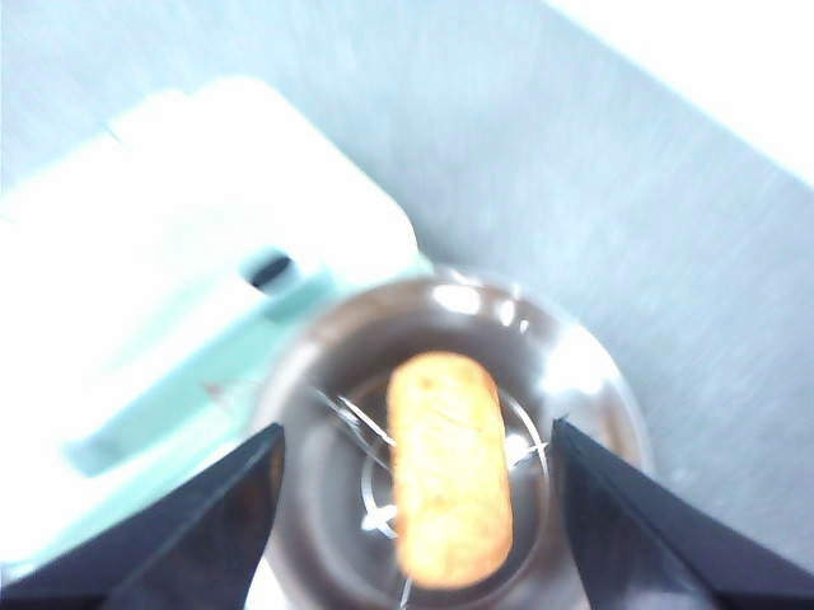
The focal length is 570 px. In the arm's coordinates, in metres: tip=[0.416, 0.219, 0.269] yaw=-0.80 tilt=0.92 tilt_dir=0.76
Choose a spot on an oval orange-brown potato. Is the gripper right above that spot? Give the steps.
Oval orange-brown potato: pixel (445, 469)
Where the gripper would land: (409, 532)
Gap right in the image ≈ 0.013 m
Gap up in the image ≈ 0.022 m
Image right, in the arm's axes = (cos(yaw), sin(yaw)) = (cos(-0.80), sin(-0.80)) = (0.697, -0.717)
Image up, in the arm's axes = (-sin(yaw), cos(yaw)) = (0.717, 0.697)
Move = gap right × image right + gap up × image up = 0.013 × (0.697, -0.717) + 0.022 × (0.717, 0.697) = (0.025, 0.006) m
Goal = tip + move = (0.416, 0.219) + (0.025, 0.006) = (0.441, 0.225) m
Distance to move = √(0.025² + 0.006²) = 0.026 m
Lined up (within 0.02 m)? 0.026 ≥ 0.02, so no
